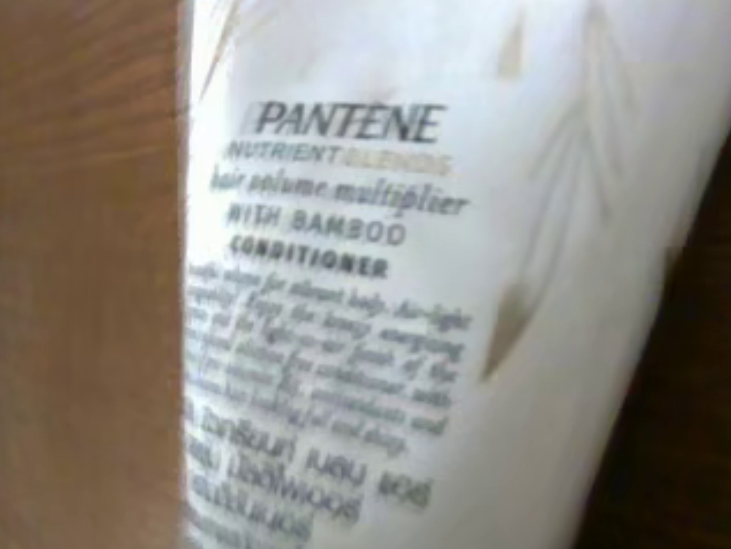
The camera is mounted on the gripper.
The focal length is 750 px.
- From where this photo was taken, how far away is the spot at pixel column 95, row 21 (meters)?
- 0.214 meters
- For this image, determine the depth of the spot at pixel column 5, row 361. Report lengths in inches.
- 11.4 inches
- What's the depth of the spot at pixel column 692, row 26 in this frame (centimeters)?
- 6.4 centimeters
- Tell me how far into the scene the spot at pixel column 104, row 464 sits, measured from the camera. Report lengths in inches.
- 8.3 inches
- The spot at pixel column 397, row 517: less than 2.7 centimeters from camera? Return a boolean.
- false
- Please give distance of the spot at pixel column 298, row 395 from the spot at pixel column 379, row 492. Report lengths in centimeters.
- 1.2 centimeters
